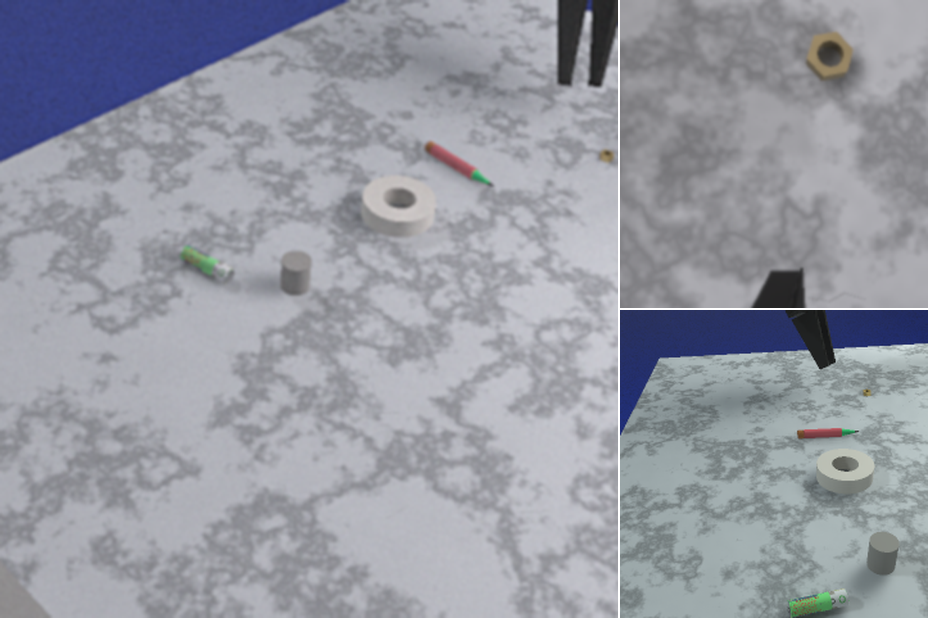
1. How far into the scene is the nut near (836, 44), counting from the camera? Tell me briefly.
The camera is 16.9 cm from the nut near (836, 44).
2. Check whether the distance from the camera to the spot at pixel (887, 201) exceeds 7.8 cm. Answer yes or no.
yes
3. In this picture, how far from the camera is the spot at pixel (829, 273)? Tell me briefly.
Looks like 16.7 cm.
4. From where this photo was taken, how far away is the spot at pixel (819, 118)? Tell me briefly.
Close to 17.1 cm.
